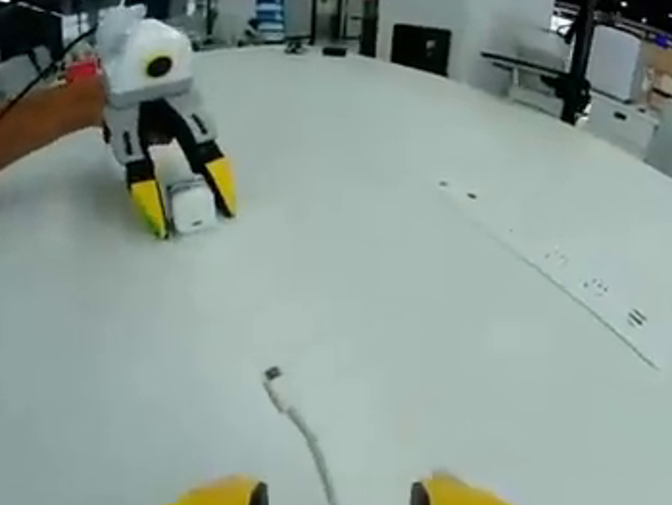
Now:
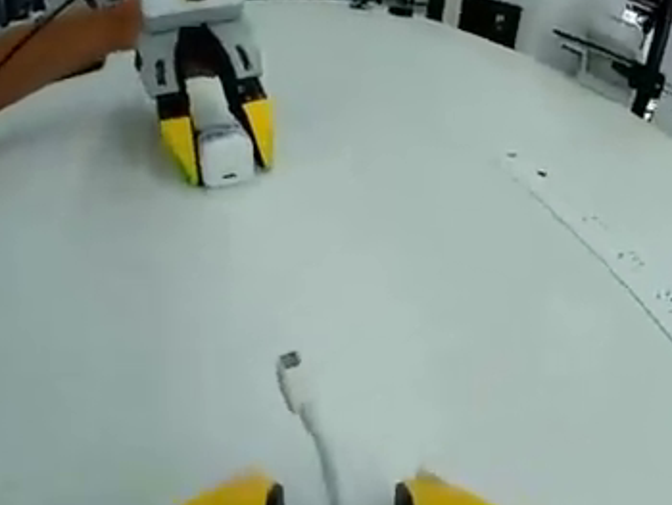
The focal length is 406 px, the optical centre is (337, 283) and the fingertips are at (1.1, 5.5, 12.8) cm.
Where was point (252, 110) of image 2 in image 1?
[213, 168]
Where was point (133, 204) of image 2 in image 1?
[109, 256]
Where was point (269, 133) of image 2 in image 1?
[231, 185]
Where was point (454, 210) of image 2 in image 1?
[398, 238]
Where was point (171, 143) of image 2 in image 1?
[142, 203]
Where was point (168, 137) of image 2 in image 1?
[138, 198]
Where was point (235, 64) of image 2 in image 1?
[193, 131]
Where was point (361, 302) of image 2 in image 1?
[326, 321]
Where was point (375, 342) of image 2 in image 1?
[342, 353]
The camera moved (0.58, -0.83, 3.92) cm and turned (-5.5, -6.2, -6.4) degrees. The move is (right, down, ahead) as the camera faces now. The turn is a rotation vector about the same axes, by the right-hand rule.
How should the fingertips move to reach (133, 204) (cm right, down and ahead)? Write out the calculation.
Match in image 1: (109, 256)
Lens distortion: too large to triangulate
Depth ≈ 24.1 cm
Right of the camera ≈ -13.5 cm
Down from the camera ≈ -5.2 cm
From the fingertips = (right, down, depth) - fingertips = (-13.5, -5.2, 24.1) - (1.1, 5.5, 12.8) = (-14.6, -10.7, 11.3) cm
If I closed now, would that point be between the fingertips? no
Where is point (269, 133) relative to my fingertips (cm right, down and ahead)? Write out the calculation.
Match in image 1: (231, 185)
Lens distortion: too large to triangulate
Depth ≈ 26.9 cm
Right of the camera ≈ -4.8 cm
Down from the camera ≈ -10.5 cm
From the fingertips = (right, down, depth) - fingertips = (-4.8, -10.5, 26.9) - (1.1, 5.5, 12.8) = (-5.9, -16.0, 14.1) cm
If I closed now, would that point be between the fingertips? no
